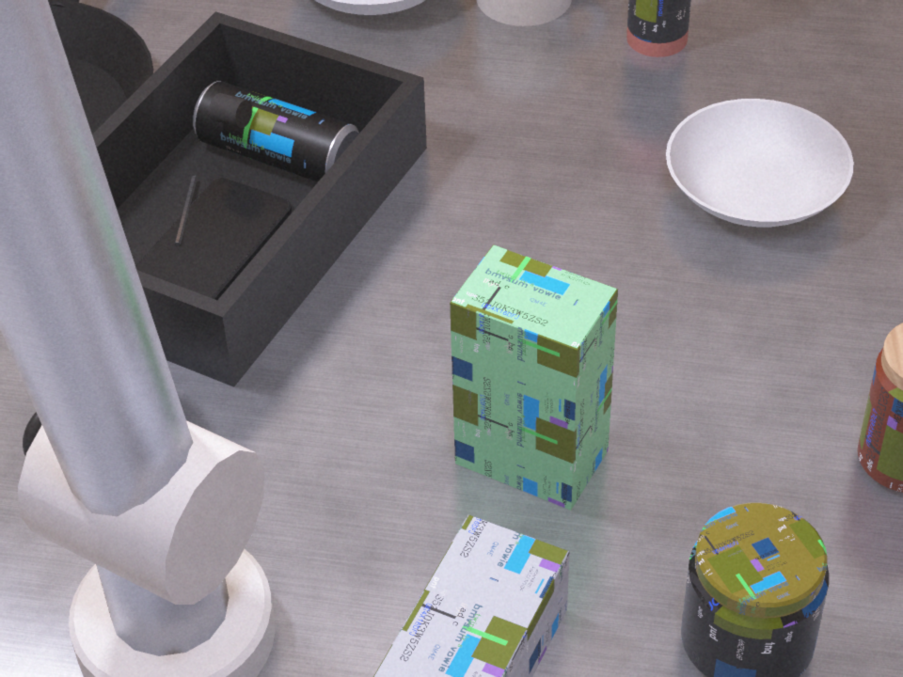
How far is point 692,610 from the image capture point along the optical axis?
3.747ft

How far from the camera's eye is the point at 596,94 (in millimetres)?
1575

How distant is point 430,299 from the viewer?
1411mm

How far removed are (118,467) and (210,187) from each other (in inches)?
20.46

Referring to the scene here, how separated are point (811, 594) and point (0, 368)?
2.067ft

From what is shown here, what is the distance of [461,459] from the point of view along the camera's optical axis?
1.29 meters

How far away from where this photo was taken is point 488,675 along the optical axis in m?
1.10

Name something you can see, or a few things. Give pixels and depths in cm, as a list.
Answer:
- cap (230,110): 146.2 cm
- phone (216,237): 144.7 cm

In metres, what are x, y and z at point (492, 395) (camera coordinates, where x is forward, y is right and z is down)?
(1.222, 0.027, 0.038)

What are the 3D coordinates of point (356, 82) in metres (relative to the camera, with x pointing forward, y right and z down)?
(1.502, -0.078, -0.210)

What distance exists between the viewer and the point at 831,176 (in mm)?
1469

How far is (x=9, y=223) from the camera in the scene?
2.773 feet

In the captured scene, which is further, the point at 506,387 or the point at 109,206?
the point at 506,387

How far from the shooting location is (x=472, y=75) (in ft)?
5.24

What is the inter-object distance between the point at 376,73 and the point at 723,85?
1.021 feet

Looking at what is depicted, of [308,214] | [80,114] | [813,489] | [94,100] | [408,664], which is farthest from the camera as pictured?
[94,100]

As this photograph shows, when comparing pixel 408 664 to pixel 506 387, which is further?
pixel 506 387

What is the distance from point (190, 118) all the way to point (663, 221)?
40.8 centimetres
